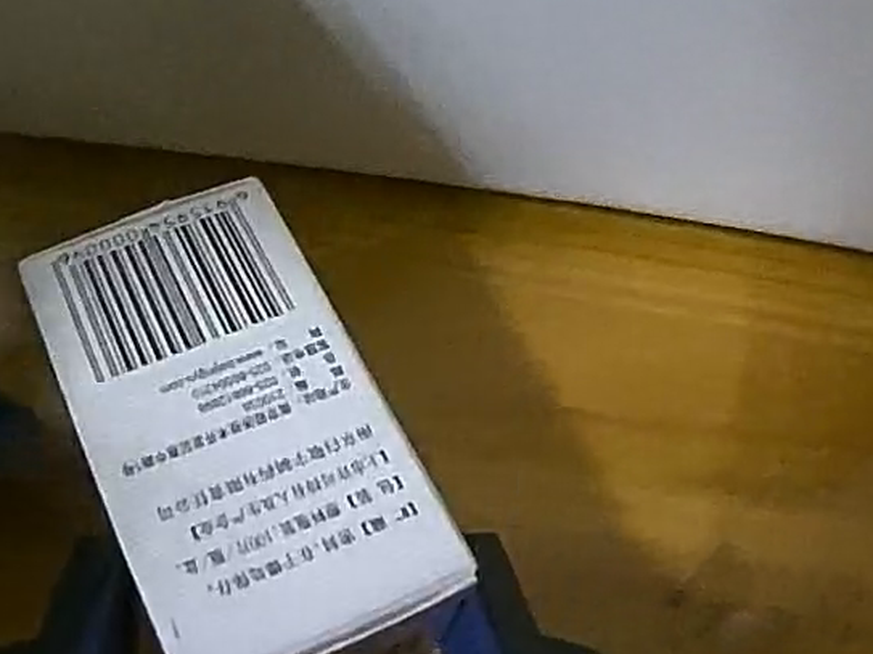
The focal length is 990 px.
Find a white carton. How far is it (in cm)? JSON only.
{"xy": [299, 561], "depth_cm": 10.4}
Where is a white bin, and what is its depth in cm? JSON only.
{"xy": [701, 2], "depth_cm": 13.3}
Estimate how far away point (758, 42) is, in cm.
13.6
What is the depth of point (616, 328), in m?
0.16
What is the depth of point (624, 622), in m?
0.13
